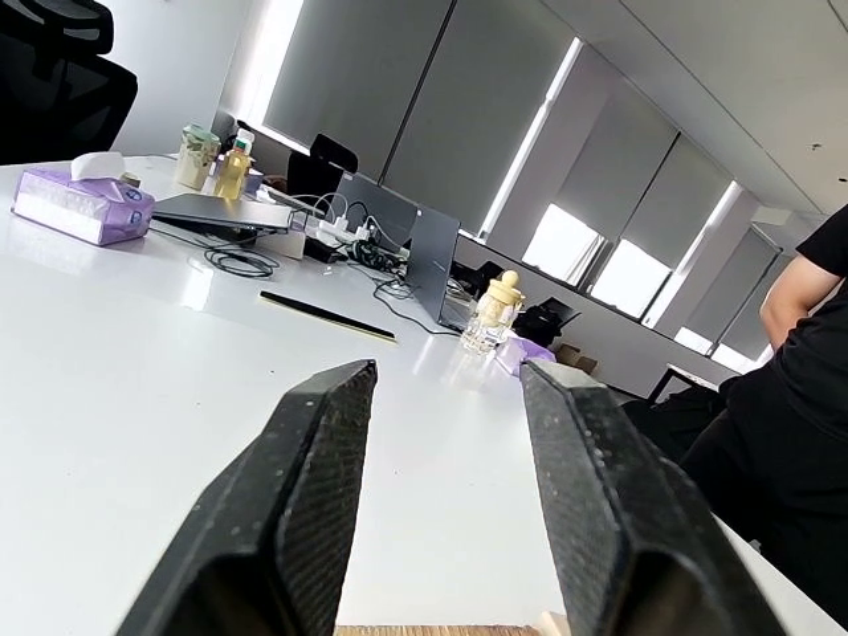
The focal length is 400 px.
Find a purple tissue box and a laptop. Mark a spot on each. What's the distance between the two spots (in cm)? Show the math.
Purple tissue box: at (96, 211), depth ≈ 47.9 cm
Laptop: at (437, 231), depth ≈ 96.2 cm
Offset across the image ≈ 42.2 cm
Depth offset = 96.2 - 47.9 = 48.3 cm
Total distance = √(offset across the image² + depth offset²) = √(42.2² + 48.3²) = 64.1 cm
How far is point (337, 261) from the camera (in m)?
1.053
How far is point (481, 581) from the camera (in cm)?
28.7
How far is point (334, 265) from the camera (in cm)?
101.2
